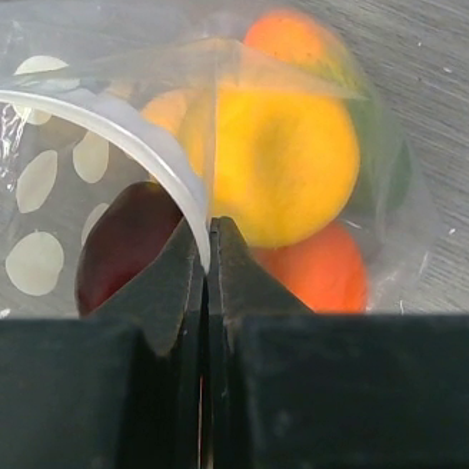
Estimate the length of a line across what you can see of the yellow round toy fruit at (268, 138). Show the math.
True size ≈ 6.6 cm
Edges: (245, 87), (312, 233)
Size in the image = √((312 - 245)² + (233 - 87)²) = 161 px
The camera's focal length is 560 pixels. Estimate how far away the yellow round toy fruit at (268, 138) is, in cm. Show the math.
Distance from the camera = focal length × true size / size in the image = 560 × 6.6 / 161 = 23.0 cm
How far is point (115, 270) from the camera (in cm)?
22.8
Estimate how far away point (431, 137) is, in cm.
31.7
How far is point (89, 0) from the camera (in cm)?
35.8
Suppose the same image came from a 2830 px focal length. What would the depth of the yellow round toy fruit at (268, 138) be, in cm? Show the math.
Distance from the camera = focal length × true size / size in the image = 2830 × 6.6 / 161 = 116.0 cm
